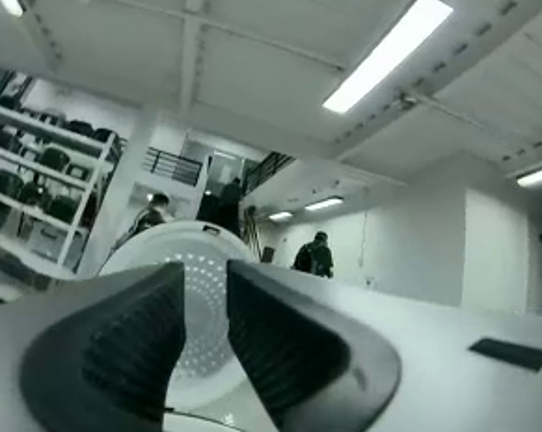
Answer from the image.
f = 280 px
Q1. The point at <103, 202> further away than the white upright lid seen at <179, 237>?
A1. yes

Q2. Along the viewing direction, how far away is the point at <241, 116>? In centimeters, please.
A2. 316.6 cm

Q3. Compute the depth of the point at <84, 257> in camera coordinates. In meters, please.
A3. 2.406 m

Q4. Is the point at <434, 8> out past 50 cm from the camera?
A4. yes

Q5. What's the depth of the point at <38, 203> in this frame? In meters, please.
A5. 2.090 m

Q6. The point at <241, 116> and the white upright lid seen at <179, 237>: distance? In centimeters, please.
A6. 303.2 cm

